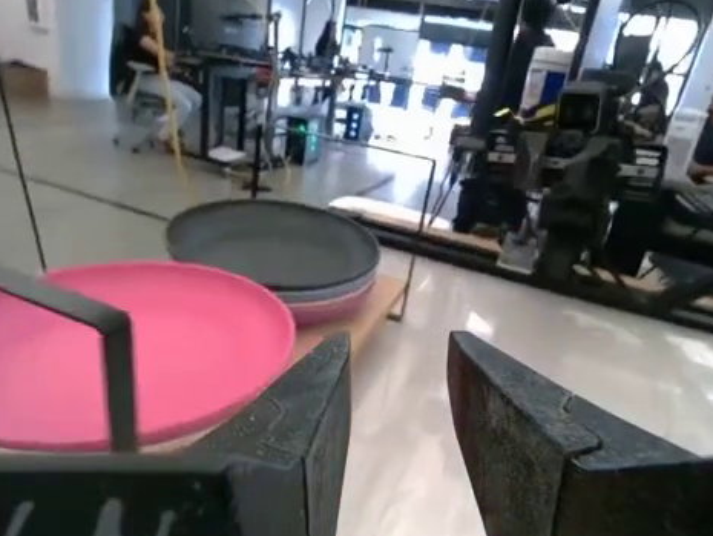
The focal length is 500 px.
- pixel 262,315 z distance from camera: 0.33 metres
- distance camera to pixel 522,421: 0.07 metres
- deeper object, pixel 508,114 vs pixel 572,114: Pixel 508,114
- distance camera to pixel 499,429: 0.08 metres
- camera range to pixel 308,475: 0.06 metres
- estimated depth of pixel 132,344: 0.14 metres
